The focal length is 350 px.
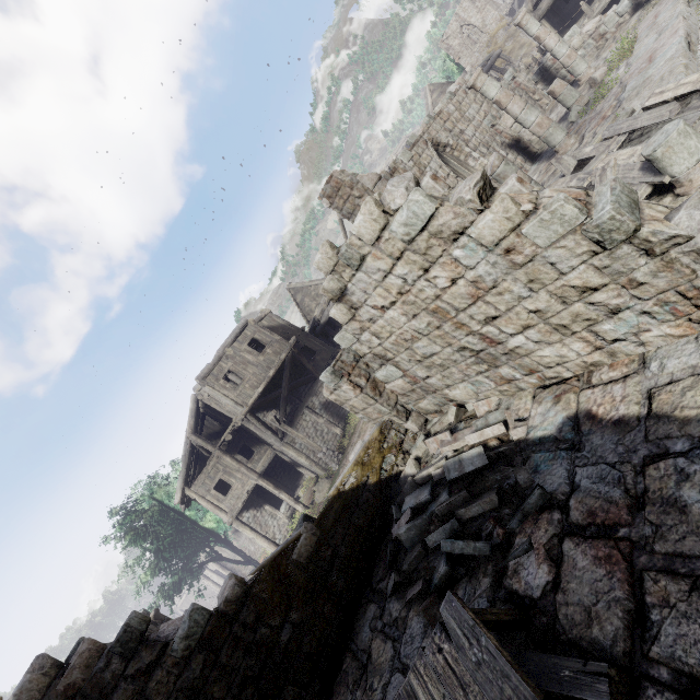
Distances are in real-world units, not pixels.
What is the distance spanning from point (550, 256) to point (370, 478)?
573 centimetres

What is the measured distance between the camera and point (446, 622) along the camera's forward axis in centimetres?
339

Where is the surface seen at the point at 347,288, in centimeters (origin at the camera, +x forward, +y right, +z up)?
(612, -5, 108)

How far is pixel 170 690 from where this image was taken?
542 cm

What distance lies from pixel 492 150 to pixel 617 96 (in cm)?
482

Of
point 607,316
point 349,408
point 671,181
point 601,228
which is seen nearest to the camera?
point 601,228

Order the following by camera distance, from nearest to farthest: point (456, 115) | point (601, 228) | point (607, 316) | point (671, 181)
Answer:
point (601, 228) < point (607, 316) < point (671, 181) < point (456, 115)

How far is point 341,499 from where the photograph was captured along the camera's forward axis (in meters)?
7.36

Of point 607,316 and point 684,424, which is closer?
point 684,424

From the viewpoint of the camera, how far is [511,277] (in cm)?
450

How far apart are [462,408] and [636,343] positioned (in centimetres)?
328

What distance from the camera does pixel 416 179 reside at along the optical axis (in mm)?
4508

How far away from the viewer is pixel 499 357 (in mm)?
5750

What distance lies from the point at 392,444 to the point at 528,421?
3456 mm

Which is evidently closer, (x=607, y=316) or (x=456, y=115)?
(x=607, y=316)

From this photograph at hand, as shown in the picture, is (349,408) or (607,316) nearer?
(607,316)

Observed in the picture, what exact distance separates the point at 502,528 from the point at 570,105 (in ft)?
52.2

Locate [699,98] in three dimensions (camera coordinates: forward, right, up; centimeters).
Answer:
(575, 574, 412)

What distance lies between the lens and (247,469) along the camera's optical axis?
64.7ft

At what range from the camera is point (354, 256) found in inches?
211

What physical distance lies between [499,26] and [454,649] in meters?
58.7

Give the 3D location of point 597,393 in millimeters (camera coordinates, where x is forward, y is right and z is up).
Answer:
(4754, 3365, -587)

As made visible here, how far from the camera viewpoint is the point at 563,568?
12.5 feet
